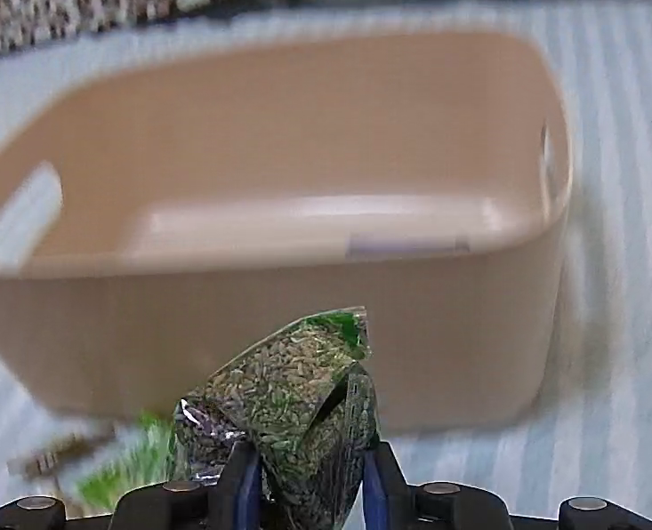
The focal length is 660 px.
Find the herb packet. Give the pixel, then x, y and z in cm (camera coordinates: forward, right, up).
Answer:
(300, 440), at (12.5, -0.5, -3.4)

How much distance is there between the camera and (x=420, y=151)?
398 millimetres

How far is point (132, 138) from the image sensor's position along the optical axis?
0.429 metres

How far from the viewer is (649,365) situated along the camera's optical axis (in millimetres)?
284

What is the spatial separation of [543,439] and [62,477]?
23.1 centimetres

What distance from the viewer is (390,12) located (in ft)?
2.207

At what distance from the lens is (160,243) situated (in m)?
0.441

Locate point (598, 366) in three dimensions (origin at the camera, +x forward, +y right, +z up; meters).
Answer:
(0.292, 0.128, -0.046)

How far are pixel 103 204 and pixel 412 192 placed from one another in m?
0.205

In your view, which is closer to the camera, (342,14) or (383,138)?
(383,138)

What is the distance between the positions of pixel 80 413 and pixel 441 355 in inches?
7.70

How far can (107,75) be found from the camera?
0.403 meters

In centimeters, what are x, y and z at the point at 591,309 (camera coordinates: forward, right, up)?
(31.9, 13.5, -2.1)

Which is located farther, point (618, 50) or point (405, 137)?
point (618, 50)

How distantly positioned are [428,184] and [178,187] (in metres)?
0.169

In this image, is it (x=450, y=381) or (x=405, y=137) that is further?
(x=405, y=137)

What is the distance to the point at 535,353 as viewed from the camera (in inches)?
9.95

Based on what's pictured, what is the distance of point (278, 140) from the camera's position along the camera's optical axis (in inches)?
16.32
